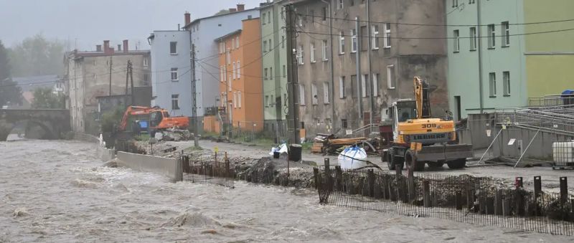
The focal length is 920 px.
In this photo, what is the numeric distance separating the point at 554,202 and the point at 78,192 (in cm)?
2132

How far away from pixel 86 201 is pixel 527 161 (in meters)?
17.9

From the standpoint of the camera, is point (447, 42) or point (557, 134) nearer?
point (557, 134)

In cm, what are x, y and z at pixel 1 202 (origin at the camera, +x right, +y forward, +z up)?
(-1009, 3250, -287)

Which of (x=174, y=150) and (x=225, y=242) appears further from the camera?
(x=174, y=150)

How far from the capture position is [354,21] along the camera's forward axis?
212 feet

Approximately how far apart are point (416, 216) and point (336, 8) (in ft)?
151

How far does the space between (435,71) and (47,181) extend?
2679cm

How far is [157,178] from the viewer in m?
40.9

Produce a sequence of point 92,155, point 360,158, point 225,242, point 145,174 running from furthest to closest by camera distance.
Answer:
1. point 92,155
2. point 145,174
3. point 360,158
4. point 225,242

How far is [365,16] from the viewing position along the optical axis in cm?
6319

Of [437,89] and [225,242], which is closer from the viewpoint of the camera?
[225,242]

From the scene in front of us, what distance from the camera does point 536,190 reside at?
830 inches

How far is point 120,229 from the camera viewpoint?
23.7 metres

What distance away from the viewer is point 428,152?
3369 cm

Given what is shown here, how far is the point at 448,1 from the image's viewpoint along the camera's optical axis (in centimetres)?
5894

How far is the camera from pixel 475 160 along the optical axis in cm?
4116

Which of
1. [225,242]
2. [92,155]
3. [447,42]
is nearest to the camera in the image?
[225,242]

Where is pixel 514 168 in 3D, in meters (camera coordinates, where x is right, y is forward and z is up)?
(8.96, 36.25, -1.87)

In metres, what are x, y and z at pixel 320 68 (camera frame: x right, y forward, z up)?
(2.58, 71.00, 4.11)

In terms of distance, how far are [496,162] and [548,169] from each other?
419 centimetres

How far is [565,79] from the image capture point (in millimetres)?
50062

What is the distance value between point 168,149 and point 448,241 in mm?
46823
